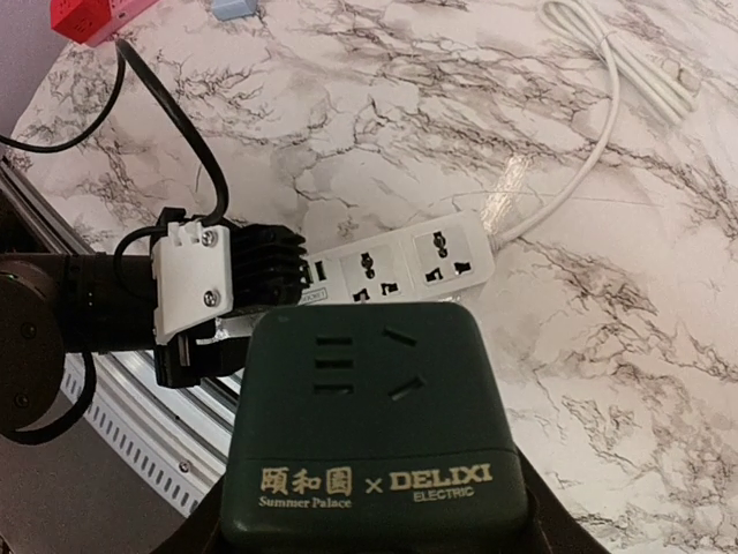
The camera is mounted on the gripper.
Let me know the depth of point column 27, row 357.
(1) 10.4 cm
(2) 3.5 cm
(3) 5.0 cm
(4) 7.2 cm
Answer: 1
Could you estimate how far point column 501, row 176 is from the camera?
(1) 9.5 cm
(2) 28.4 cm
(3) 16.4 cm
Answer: 2
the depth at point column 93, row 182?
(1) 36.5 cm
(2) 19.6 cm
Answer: 1
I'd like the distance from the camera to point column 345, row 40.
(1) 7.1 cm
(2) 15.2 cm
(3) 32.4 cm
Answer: 3
